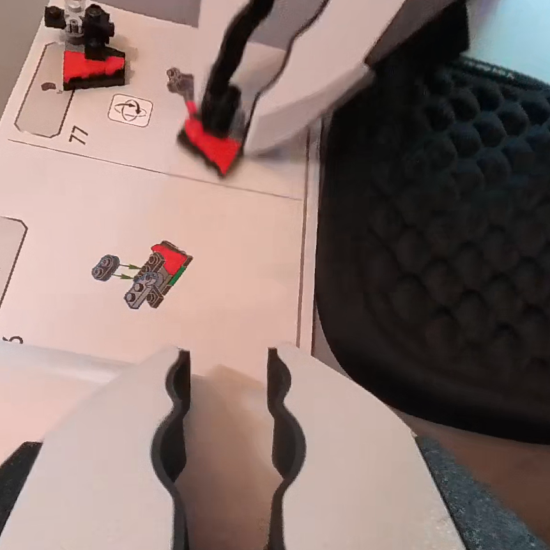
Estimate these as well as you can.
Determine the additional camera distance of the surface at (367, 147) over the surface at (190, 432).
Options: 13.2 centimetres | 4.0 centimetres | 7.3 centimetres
7.3 centimetres
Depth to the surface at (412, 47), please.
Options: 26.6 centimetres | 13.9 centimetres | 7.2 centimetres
26.6 centimetres
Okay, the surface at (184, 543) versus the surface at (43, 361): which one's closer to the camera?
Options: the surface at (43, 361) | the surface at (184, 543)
the surface at (184, 543)
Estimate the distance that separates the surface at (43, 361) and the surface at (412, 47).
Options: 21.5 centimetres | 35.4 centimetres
21.5 centimetres
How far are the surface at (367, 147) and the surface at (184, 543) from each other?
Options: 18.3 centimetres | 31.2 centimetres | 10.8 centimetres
18.3 centimetres
